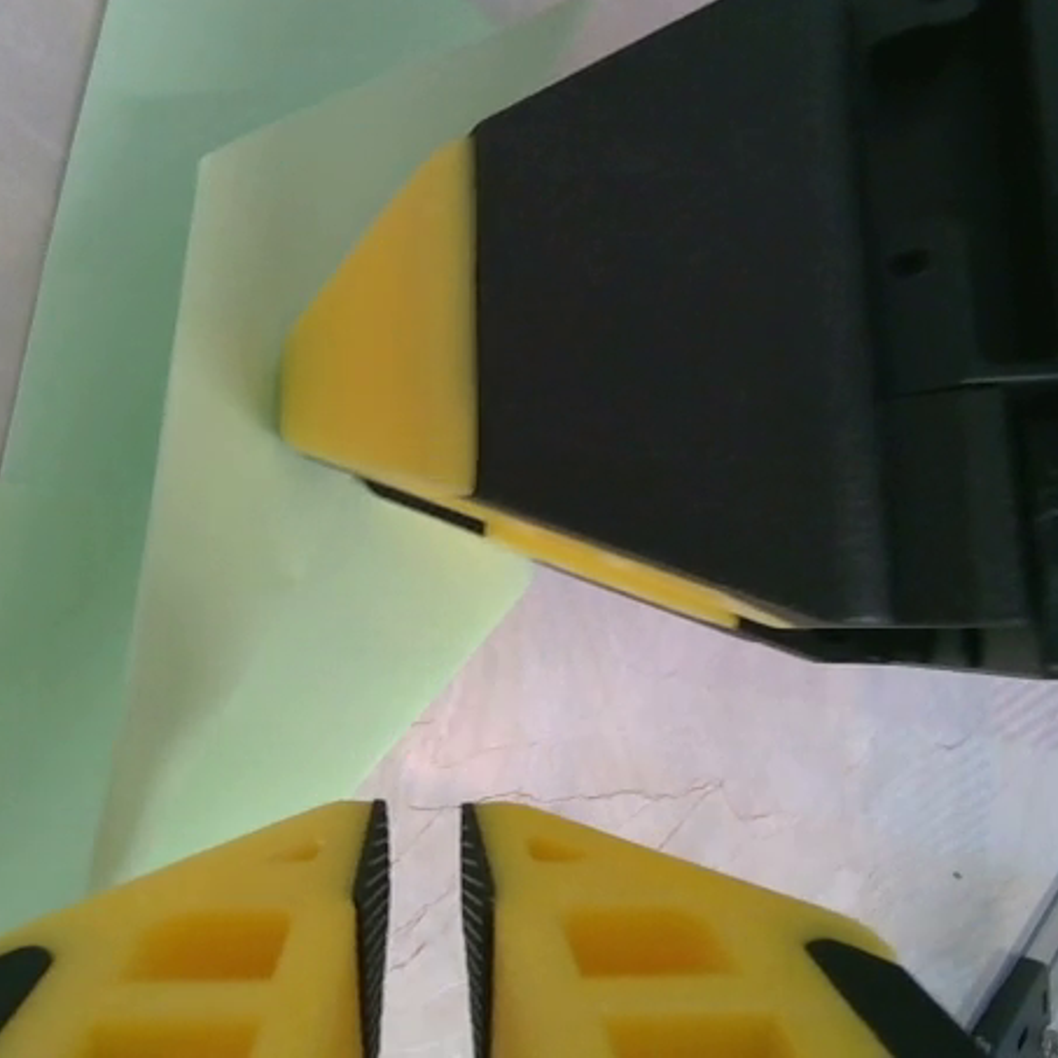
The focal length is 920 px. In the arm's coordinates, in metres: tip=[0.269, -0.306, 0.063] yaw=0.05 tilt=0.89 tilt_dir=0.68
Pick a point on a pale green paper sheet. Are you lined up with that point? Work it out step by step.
Pale green paper sheet: pixel (314, 608)
Where the gripper would land if it went straight down: (185, 763)
Offset right in the picture: about 0.021 m
Offset up in the picture: about 0.019 m
Picture right, in the arm's axes = (cos(yaw), sin(yaw)) = (cos(0.05), sin(0.05)) = (0.999, 0.050)
Picture up, in the arm's axes = (-sin(yaw), cos(yaw)) = (-0.050, 0.999)
Move = offset right * picture right + offset up * picture up = 0.021 * (0.999, 0.050) + 0.019 * (-0.050, 0.999) = (0.020, 0.020) m
Goal = tip + move = (0.269, -0.306) + (0.020, 0.020) = (0.289, -0.286) m
Length of the move = sqrt(0.020^2 + 0.020^2) = 0.028 m
Lined up (within 0.02 m)? 0.028 >= 0.02, so no
